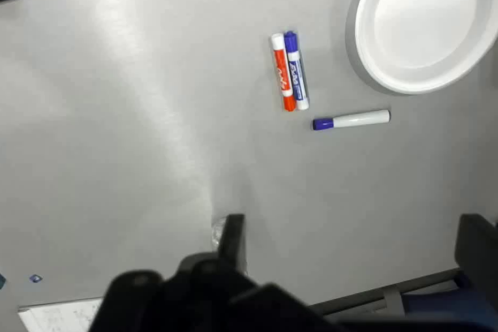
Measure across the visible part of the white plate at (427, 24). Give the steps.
Real size ≈ 21.8 cm
Edge pixels: (355, 38), (496, 38)
Size in the image = 496 - 355 = 141 px
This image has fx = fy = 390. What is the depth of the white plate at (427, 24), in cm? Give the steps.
Distance from the camera = focal length × real size / size in the image = 390 × 21.8 / 141 = 60.3 cm
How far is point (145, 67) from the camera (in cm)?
56.7
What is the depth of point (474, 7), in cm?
57.7
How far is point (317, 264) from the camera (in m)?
0.856
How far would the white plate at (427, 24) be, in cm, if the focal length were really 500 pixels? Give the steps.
Distance from the camera = focal length × real size / size in the image = 500 × 21.8 / 141 = 77.3 cm
